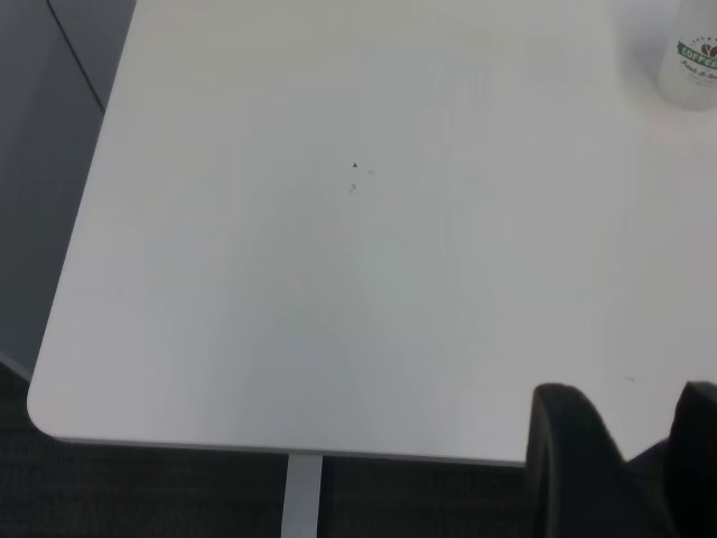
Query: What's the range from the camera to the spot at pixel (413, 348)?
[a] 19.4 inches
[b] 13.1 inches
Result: [a] 19.4 inches
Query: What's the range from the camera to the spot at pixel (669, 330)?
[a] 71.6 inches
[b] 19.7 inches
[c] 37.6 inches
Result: [b] 19.7 inches
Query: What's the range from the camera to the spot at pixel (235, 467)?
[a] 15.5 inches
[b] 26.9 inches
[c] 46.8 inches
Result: [c] 46.8 inches
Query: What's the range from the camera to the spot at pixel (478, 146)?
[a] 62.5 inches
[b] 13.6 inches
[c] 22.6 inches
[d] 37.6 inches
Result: [c] 22.6 inches
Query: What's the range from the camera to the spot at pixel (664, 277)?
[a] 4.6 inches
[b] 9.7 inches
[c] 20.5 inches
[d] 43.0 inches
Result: [c] 20.5 inches
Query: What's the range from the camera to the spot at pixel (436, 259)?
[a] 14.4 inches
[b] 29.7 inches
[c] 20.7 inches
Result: [c] 20.7 inches
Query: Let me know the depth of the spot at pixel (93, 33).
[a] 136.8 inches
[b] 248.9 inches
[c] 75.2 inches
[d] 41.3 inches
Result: [d] 41.3 inches
